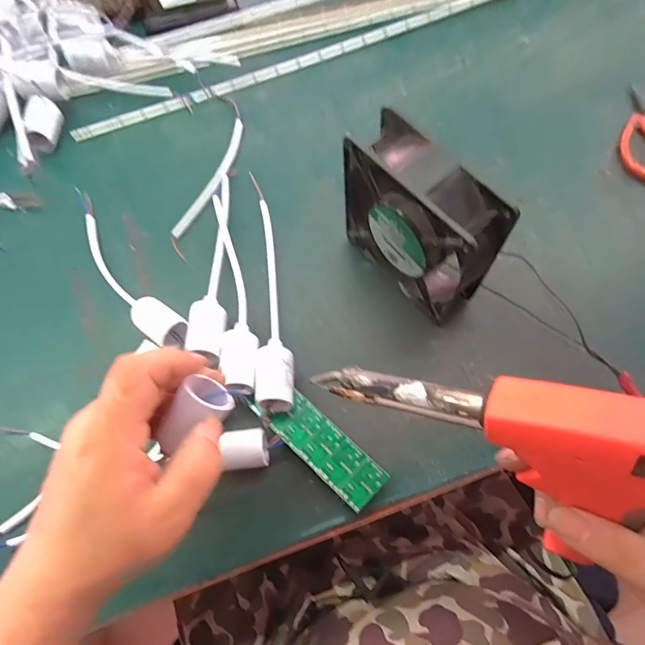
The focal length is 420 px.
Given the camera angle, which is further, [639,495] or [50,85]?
[50,85]

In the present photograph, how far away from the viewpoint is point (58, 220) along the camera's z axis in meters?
0.429

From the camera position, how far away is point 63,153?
1.517 ft

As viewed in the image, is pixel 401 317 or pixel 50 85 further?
pixel 50 85

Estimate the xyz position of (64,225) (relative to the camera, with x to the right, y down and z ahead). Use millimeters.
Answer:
(-256, -91, 427)

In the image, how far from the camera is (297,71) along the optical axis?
503mm

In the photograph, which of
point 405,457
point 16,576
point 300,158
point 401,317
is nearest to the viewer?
point 16,576

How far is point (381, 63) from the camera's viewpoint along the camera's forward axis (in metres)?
0.499

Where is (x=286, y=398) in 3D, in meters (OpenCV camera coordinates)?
(-0.027, 0.058, 0.303)

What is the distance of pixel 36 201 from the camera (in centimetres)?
43.7

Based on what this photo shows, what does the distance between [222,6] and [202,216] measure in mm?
281

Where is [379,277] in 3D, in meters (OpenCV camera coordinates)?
(0.050, -0.036, 0.385)

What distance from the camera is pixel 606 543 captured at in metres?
0.200

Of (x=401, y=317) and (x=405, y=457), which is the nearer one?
(x=405, y=457)

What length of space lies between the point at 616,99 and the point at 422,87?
7.46 inches

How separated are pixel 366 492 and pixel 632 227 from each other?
13.46 inches

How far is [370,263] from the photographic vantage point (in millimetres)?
390

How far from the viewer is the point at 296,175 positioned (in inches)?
17.26

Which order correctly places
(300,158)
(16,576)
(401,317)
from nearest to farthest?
1. (16,576)
2. (401,317)
3. (300,158)

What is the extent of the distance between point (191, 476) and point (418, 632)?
0.672 ft

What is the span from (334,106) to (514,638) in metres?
0.499

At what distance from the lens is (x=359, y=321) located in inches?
14.74

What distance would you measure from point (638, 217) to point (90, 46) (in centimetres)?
56.8
